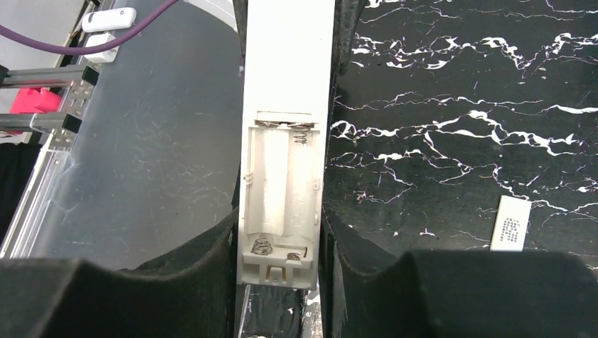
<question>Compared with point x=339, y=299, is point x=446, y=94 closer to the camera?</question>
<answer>no</answer>
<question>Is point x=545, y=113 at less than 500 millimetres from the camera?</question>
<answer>yes</answer>
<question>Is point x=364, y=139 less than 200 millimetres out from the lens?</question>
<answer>no</answer>
